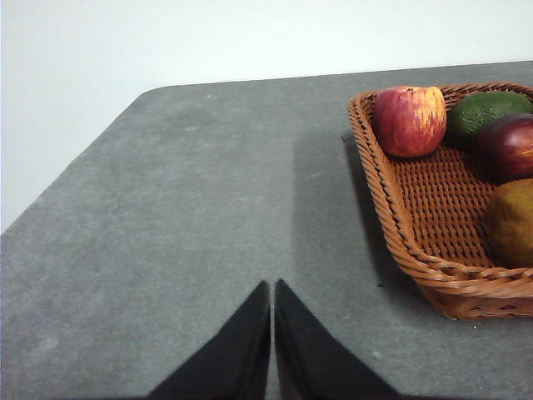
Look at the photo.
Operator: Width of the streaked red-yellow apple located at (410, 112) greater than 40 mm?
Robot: Yes
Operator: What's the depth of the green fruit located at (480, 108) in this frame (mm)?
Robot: 370
